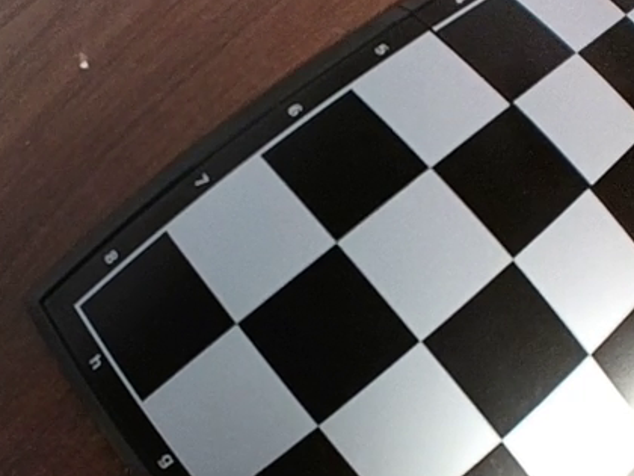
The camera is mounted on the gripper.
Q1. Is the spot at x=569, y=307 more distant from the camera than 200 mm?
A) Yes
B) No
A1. B

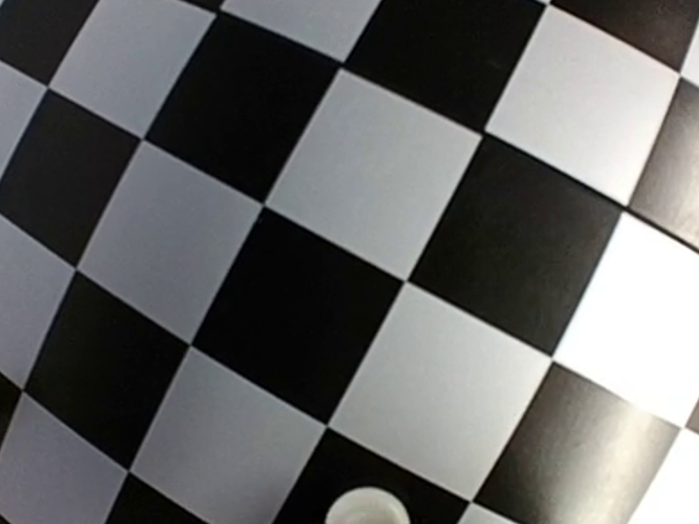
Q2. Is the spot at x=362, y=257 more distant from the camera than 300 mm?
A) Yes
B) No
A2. B

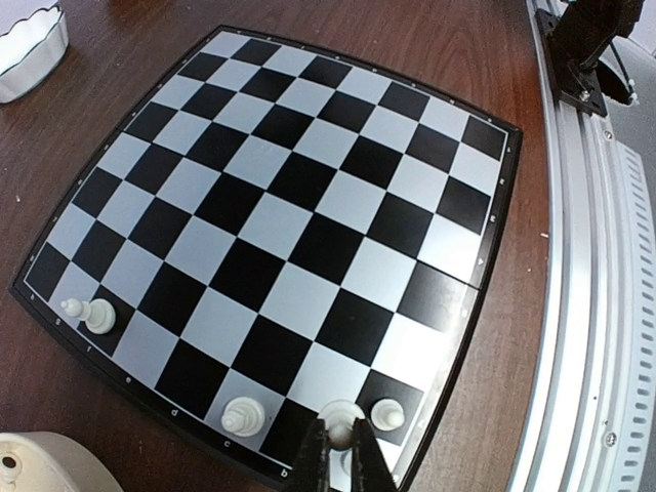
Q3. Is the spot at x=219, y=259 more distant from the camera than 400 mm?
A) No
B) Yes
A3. A

